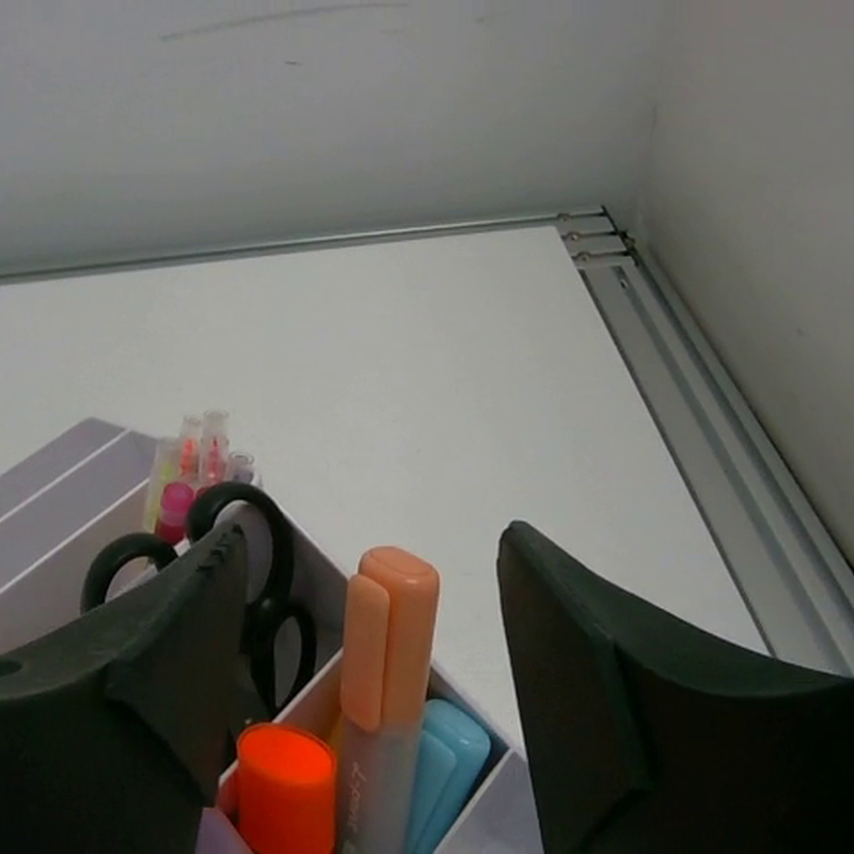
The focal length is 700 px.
Taken left-right from the claw, the orange highlighter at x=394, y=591 is located 0.4 centimetres right.
